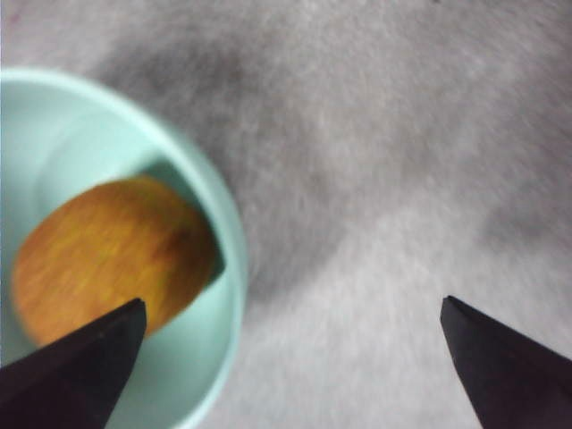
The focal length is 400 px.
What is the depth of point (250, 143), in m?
0.158
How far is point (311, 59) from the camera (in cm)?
14.8
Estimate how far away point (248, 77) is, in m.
0.153
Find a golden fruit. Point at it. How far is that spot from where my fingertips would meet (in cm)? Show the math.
Where the fingertips would meet: pixel (296, 310), depth ≈ 12.3 cm
Golden fruit: pixel (111, 259), depth ≈ 12.4 cm
Forward = object depth - fingertip depth = 12.4 - 12.3 = 0.1 cm
Right of the fingertips ≈ -5.7 cm
Down from the fingertips ≈ -1.5 cm
Straight-line distance = √(forward² + right² + down²) = √(0.1² + (-5.7)² + (-1.5)²) = 5.9 cm
